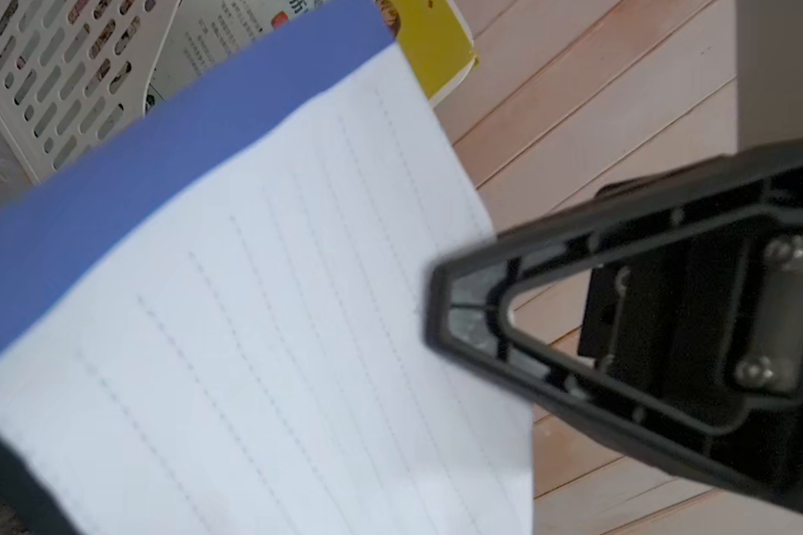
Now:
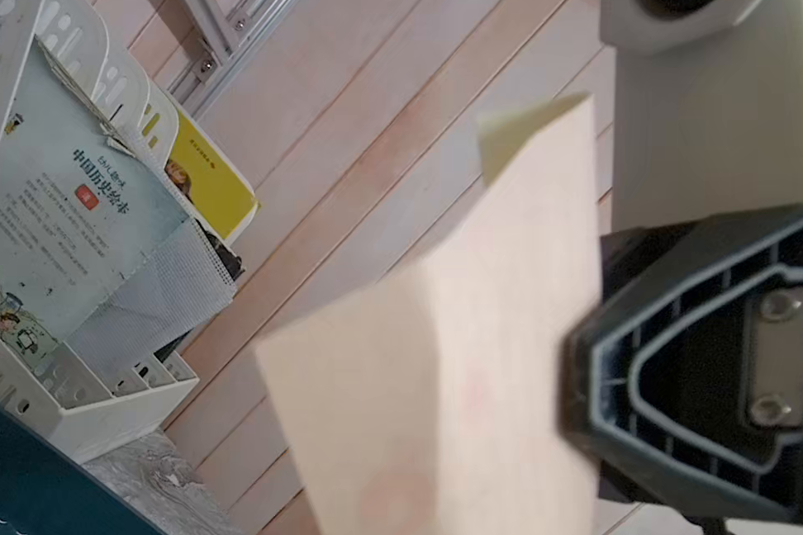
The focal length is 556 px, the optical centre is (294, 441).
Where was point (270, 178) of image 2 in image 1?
[496, 24]
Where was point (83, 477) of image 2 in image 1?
hidden
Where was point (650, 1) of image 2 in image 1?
moved
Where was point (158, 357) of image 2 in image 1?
hidden
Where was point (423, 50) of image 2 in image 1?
out of view
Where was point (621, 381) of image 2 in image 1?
moved
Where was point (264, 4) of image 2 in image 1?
out of view
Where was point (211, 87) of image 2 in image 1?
out of view
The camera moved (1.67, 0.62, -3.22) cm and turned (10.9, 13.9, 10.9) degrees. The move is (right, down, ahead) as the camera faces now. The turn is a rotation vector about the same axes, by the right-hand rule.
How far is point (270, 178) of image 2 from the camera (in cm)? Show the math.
In image 1: (496, 24)
Lens distortion: small, but non-square pixels can throw off triangulation
Depth ≈ 70.6 cm
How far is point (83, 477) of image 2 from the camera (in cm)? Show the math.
In image 1: hidden, so can't triangulate
Depth ≈ 37.8 cm
